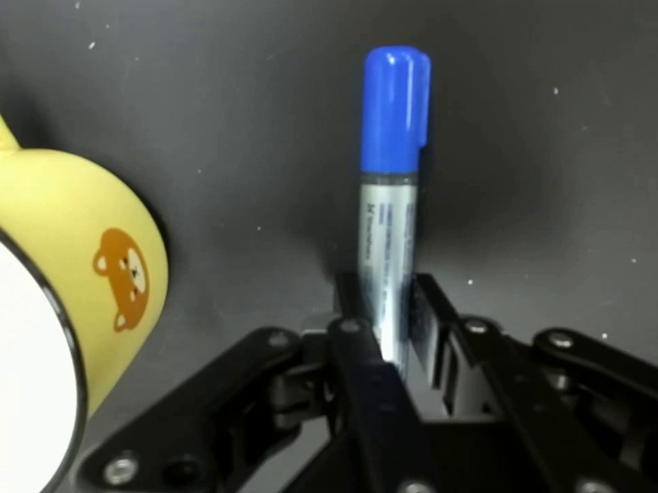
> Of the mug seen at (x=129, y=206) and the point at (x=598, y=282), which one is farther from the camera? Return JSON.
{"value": "point at (x=598, y=282)"}
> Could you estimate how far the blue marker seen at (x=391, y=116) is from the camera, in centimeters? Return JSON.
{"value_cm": 15.1}
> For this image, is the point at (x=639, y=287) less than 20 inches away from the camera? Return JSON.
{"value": true}
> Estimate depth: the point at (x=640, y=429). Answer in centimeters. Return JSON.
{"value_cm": 10.6}
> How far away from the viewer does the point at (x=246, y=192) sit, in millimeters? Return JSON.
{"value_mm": 182}
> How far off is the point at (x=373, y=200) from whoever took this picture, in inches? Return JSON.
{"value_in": 6.2}
